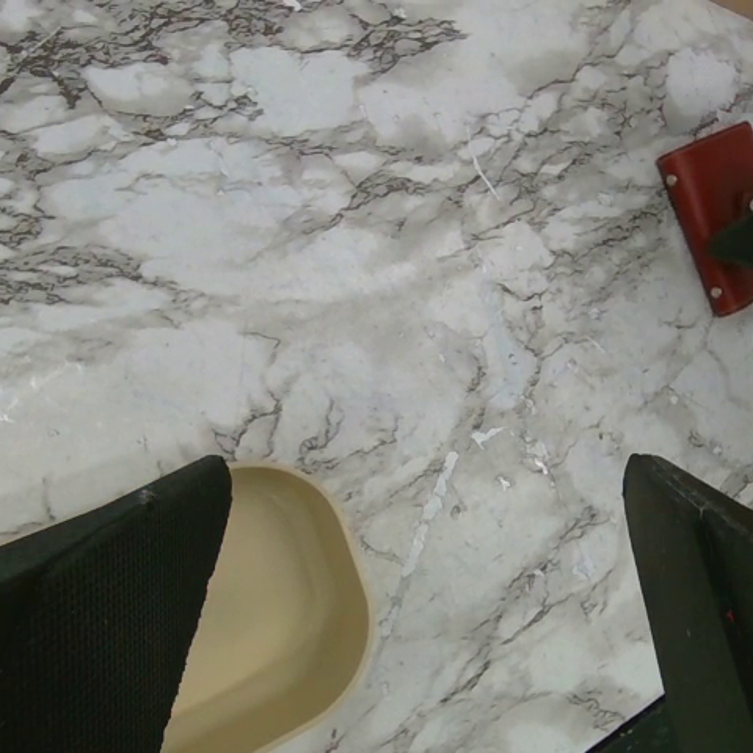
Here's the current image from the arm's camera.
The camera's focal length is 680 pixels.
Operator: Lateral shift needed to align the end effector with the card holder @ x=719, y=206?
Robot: right 166 mm
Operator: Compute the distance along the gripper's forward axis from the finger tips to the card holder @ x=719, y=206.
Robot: roughly 261 mm
